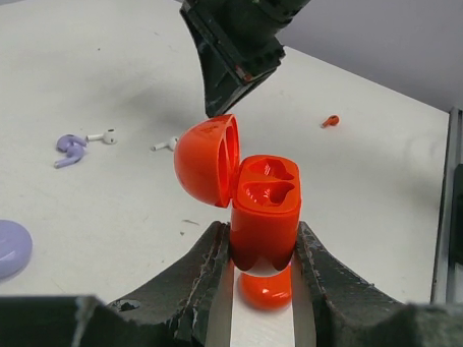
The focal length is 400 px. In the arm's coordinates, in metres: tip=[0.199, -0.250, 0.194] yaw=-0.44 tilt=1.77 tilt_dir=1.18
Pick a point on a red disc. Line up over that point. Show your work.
Red disc: at (266, 293)
Where the gripper would land: (263, 231)
Error right in the picture ≈ 0.036 m
Error up in the picture ≈ 0.086 m (measured parallel to the ground, though from here the point appears below the landing spot)
Picture right, in the arm's axes = (cos(yaw), sin(yaw)) = (cos(-0.44), sin(-0.44)) = (0.905, -0.426)
Picture up, in the arm's axes = (-sin(yaw), cos(yaw)) = (0.426, 0.905)
Move = error right × picture right + error up × picture up = 0.036 × (0.905, -0.426) + 0.086 × (0.426, 0.905) = (0.069, 0.062) m
New position = tip + move = (0.199, -0.250) + (0.069, 0.062) = (0.268, -0.188) m
Distance to move = √(0.069² + 0.062²) = 0.093 m
Already lined up (within 0.02 m)? 0.093 ≥ 0.02, so no
